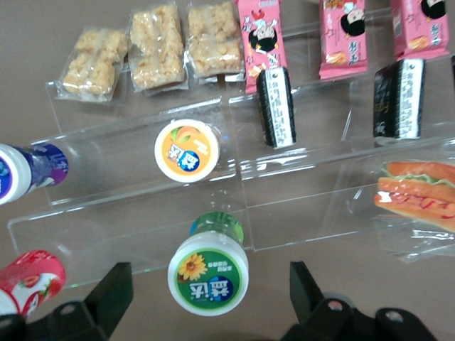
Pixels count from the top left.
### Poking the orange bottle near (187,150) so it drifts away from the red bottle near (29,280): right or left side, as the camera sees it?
left

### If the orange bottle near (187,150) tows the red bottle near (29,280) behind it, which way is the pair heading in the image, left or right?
right

